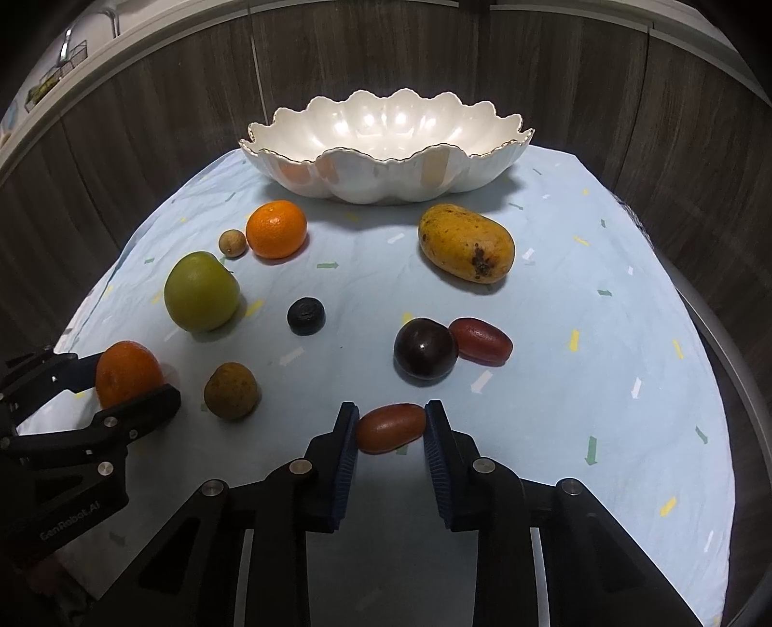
Someone says the little tan round fruit near [233, 242] is nearer to the camera than the dark purple plum. Are they right? Answer: No
If a photographer sorted just the dark purple plum and the little tan round fruit near [233, 242] into near and far layers, would the little tan round fruit near [233, 242] go in the background or the foreground? Answer: The background
If the robot kept only the left half of the image, would the little tan round fruit near [233, 242] still be visible? Answer: Yes
Scanning the photo from the right edge inward, does the small dark berry-like fruit near [305, 316] show up earlier than the dark purple plum? Answer: No
Hit the little tan round fruit near [233, 242] from its left side, as seen in the image: would it move toward the picture's middle? Answer: Yes
A guess about which side of the yellow mango the small dark berry-like fruit near [305, 316] is on turned out incorrect. Which side was guessed, right or left? Answer: Right
